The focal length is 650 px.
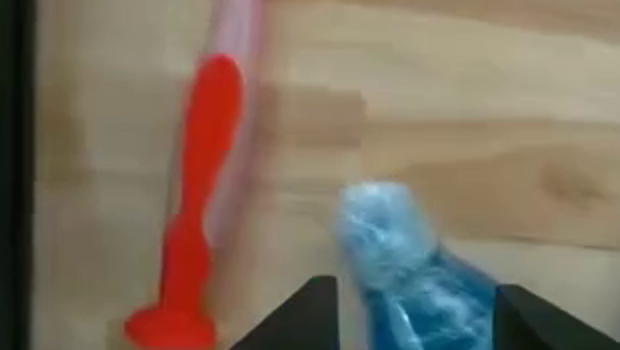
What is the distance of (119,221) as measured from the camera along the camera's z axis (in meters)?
0.234

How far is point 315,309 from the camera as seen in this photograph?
0.298ft

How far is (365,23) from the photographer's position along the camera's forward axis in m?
0.208

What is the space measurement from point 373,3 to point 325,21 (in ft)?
0.054

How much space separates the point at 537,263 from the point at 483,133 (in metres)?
0.048

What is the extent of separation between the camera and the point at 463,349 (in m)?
0.196

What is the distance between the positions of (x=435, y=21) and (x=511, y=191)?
2.38 inches

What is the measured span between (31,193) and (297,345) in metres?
0.185

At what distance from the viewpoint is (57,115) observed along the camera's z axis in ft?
0.759

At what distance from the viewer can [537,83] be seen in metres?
0.202

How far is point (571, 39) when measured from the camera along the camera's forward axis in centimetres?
19.8

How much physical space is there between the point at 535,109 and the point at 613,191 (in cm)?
3.7

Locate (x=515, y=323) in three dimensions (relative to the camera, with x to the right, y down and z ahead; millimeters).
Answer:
(29, 21, 88)

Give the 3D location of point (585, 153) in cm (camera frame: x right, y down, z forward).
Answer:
(8.9, -0.7, 20.3)

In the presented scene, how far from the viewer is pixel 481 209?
21.2 cm

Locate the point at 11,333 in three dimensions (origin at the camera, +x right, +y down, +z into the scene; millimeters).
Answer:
(-106, 56, 237)

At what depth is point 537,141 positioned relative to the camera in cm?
20.5

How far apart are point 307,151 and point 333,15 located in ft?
0.148
